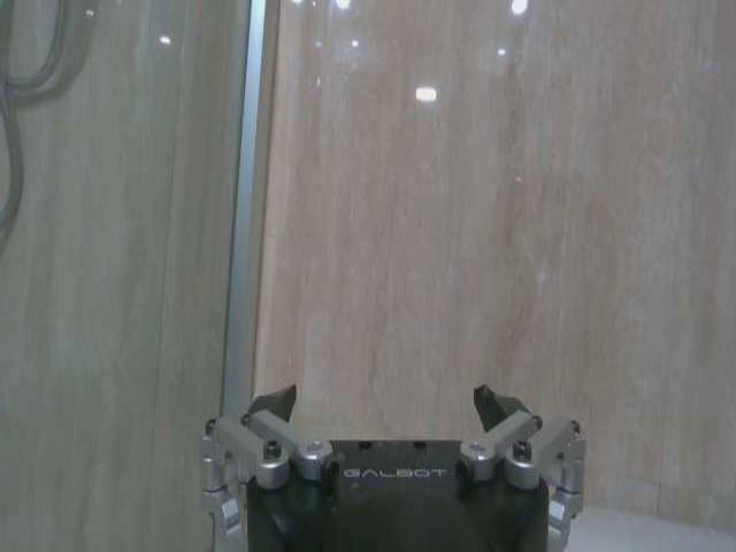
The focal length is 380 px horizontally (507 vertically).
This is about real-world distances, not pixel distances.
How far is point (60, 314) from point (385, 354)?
1.666ft

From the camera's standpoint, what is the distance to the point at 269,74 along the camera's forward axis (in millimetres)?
537

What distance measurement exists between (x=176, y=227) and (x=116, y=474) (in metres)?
0.26

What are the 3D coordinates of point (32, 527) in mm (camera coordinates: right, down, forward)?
(-509, 270, 549)

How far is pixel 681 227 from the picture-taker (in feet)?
1.53

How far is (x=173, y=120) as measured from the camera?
55.1 centimetres

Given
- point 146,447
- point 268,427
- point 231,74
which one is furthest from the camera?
point 231,74

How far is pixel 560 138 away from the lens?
1.607 ft

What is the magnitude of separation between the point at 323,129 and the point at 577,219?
1.191ft

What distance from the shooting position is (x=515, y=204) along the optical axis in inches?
19.55

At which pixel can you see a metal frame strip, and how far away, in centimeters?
(243, 231), 52.2 centimeters

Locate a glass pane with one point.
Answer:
(116,286)

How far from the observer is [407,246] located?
0.52 m

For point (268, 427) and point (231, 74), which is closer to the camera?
point (268, 427)

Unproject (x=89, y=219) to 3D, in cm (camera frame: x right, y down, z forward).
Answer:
(-44.8, -7.8, 57.5)

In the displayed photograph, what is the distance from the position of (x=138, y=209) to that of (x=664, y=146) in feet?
2.42

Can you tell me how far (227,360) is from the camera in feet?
1.66

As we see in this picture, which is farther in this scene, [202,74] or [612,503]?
[202,74]

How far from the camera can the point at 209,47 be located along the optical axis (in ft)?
1.68
